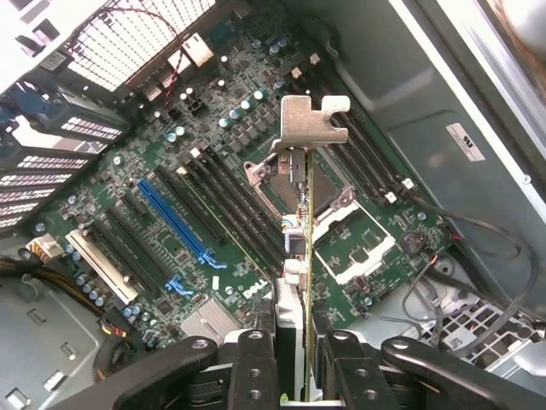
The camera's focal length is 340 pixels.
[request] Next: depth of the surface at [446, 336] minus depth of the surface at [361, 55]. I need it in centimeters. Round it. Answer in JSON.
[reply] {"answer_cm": 7}
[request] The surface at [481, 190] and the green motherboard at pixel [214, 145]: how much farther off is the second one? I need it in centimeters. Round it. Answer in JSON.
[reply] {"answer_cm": 8}
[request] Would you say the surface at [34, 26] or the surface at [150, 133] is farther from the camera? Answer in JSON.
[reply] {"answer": "surface at [150, 133]"}
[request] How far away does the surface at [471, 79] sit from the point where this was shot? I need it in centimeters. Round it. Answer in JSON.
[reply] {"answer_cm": 17}
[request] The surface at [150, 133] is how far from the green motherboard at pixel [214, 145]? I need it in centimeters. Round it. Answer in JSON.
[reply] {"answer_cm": 6}
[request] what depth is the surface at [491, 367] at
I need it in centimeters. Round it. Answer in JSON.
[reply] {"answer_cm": 27}
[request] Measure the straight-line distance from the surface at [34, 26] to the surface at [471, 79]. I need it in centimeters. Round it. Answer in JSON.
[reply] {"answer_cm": 22}
